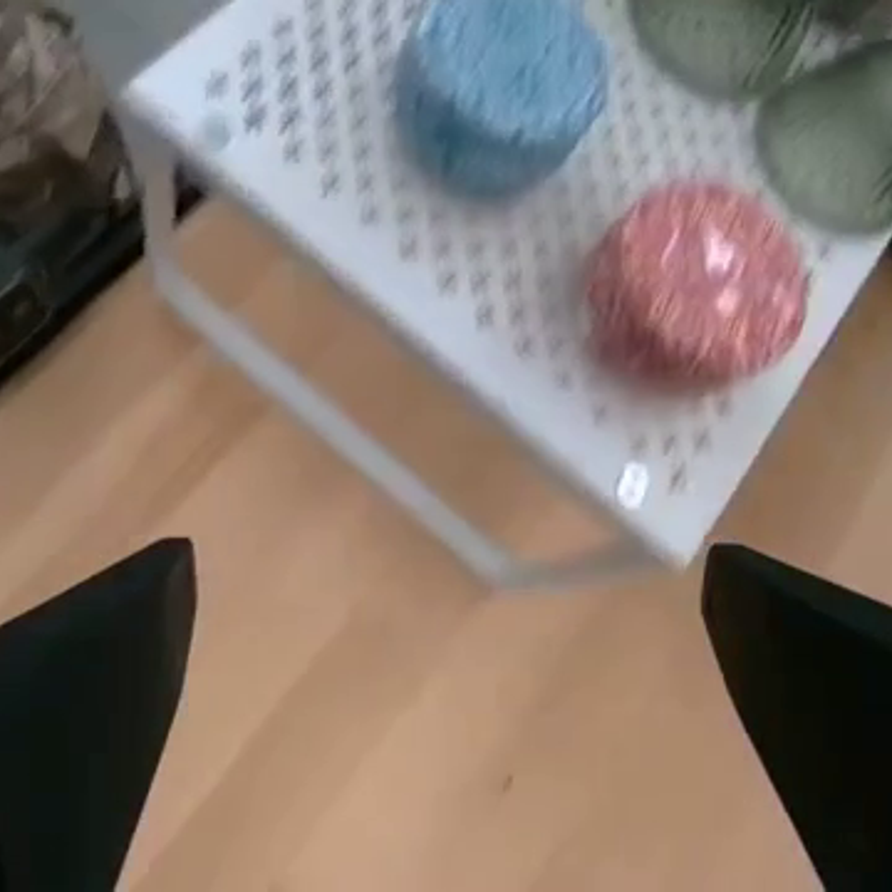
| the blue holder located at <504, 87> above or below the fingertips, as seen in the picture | above |
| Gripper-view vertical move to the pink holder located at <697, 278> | up |
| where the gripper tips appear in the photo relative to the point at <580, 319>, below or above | below |
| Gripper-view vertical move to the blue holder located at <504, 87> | up |
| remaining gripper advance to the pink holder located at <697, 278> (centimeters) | 13.4 |
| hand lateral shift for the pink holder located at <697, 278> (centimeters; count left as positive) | -7.8 |
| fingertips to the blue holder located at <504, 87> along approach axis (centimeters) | 15.1 |
